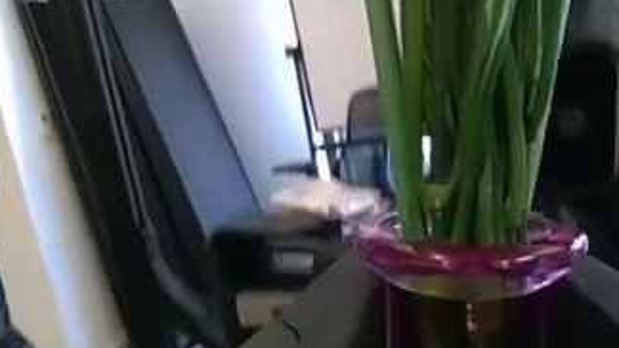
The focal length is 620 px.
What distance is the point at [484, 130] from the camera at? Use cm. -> 8.8 cm
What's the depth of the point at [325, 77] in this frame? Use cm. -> 334.7 cm
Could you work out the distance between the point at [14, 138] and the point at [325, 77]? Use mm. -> 1500 mm
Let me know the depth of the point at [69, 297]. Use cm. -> 325.2 cm
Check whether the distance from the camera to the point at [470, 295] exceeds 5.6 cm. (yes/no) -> yes
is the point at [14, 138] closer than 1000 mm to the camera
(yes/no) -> no
